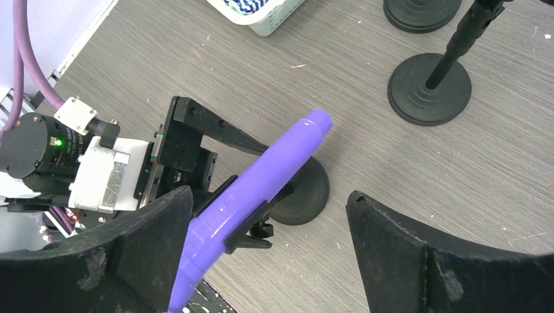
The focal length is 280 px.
How much approach distance remains between the fingertips and the purple microphone at (264, 178)? Tell me briefly.
Answer:
Something like 59 mm.
For this image, determine the depth of the stand at (418, 16). Tell me briefly.
Answer:
About 428 mm from the camera.
If you want to line up with the stand at (418, 16), is it a left or a right move? Tell me briefly.
Answer:
The stand at (418, 16)? right.
